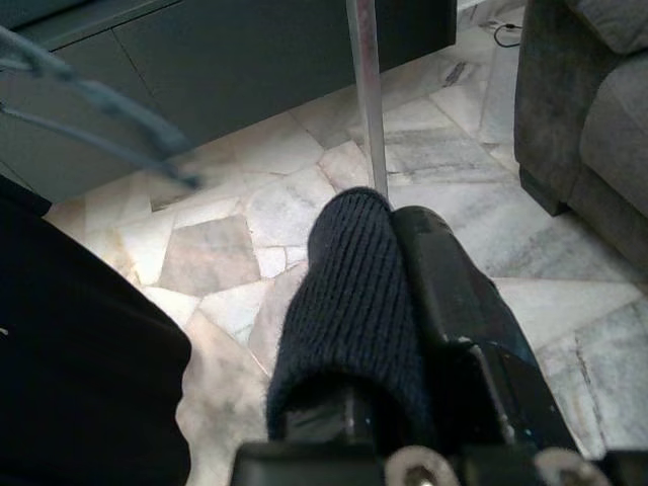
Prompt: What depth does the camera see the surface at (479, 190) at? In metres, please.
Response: 1.05 m.

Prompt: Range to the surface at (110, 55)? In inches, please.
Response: The depth is 34 in.

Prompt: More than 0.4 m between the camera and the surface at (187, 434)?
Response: yes

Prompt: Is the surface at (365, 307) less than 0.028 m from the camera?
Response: no

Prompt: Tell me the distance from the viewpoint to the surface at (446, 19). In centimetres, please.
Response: About 104 cm from the camera.

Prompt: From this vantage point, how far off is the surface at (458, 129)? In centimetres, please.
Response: Roughly 118 cm.

